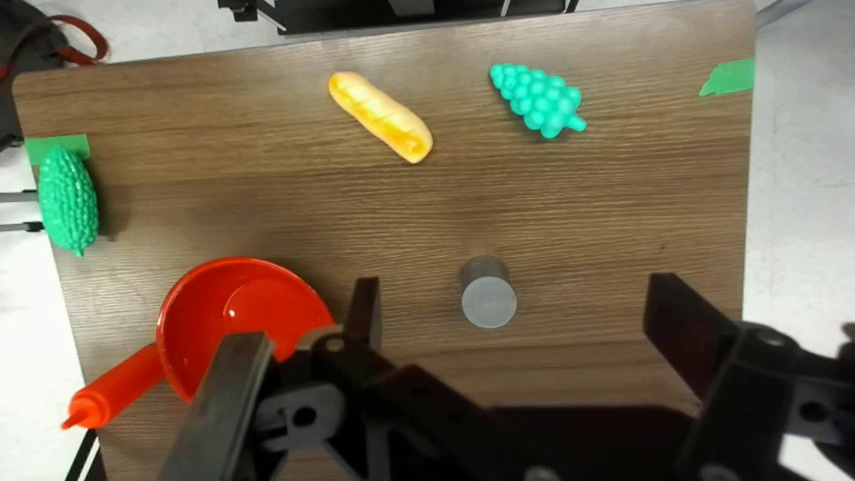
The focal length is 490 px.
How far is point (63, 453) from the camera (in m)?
1.350
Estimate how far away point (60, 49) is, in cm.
108.7
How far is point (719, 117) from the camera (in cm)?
39.8
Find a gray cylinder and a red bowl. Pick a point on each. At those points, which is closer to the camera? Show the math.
Gray cylinder: at (488, 301), depth: about 38.5 cm
Red bowl: at (238, 294), depth: about 45.9 cm
Comparison: 38.5 < 45.9
Closer to the camera: gray cylinder
